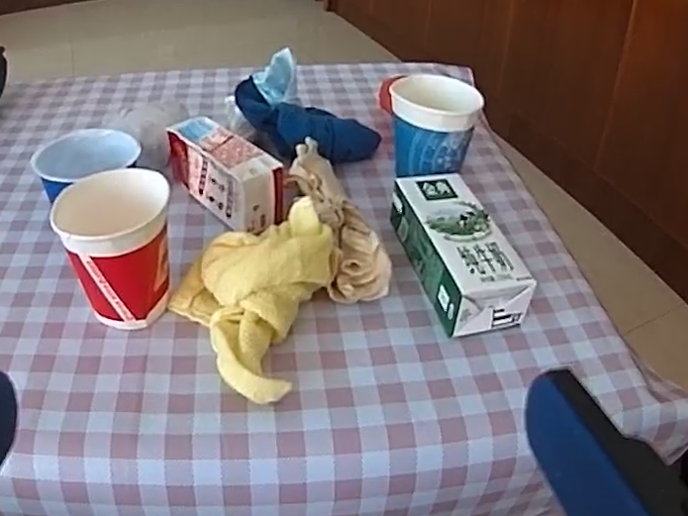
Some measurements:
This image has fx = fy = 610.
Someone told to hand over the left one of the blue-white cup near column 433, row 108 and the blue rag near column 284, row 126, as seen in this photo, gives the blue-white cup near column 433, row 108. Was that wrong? Yes
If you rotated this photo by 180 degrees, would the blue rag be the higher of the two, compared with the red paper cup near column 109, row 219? No
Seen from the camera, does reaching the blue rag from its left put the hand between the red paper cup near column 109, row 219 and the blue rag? Yes
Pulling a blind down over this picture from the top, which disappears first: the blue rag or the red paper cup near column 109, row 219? The blue rag
